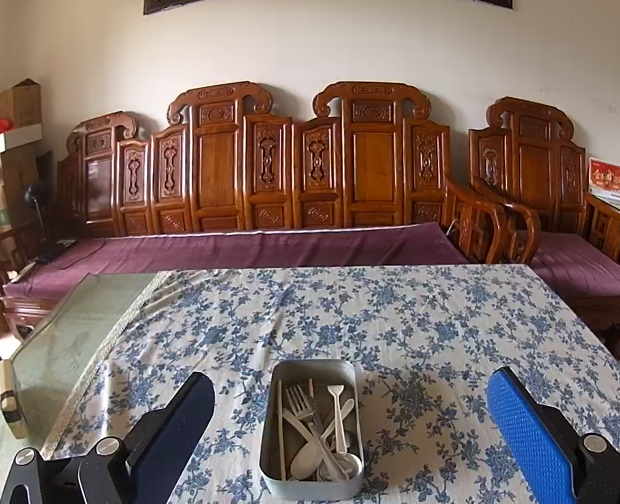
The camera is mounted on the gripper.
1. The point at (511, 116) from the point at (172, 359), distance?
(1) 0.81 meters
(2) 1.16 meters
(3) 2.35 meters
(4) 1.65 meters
4
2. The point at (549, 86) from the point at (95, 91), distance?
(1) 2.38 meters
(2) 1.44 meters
1
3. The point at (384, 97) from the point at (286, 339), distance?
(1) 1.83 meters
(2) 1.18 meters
2
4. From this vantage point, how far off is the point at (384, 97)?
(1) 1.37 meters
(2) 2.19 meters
1
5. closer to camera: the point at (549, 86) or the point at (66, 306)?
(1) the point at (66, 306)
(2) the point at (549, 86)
1
